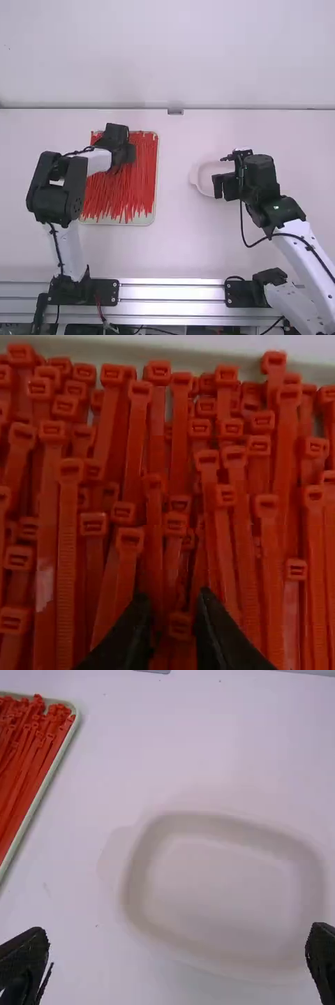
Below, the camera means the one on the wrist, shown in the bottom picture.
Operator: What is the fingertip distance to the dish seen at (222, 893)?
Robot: The dish seen at (222, 893) sits 7.6 inches from the gripper's fingertips.
